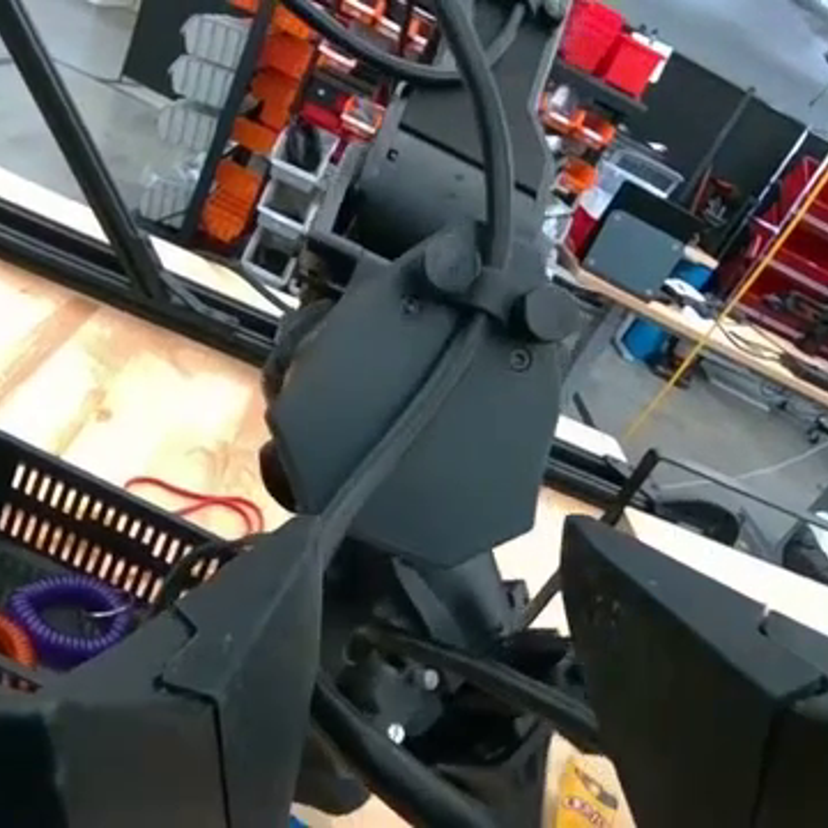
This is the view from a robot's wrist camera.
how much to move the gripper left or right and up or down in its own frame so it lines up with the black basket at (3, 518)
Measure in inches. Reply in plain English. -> To center the black basket at (3, 518) on the tool axis, the gripper moves 7.5 inches to the left and 4.7 inches down.
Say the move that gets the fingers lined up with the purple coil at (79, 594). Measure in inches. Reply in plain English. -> Move 5.8 inches to the left and 5.8 inches down to align with the purple coil at (79, 594).
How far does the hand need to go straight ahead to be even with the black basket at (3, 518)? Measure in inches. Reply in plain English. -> It's 9.0 inches.
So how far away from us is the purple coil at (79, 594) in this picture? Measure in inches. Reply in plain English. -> It's about 13.9 inches away.
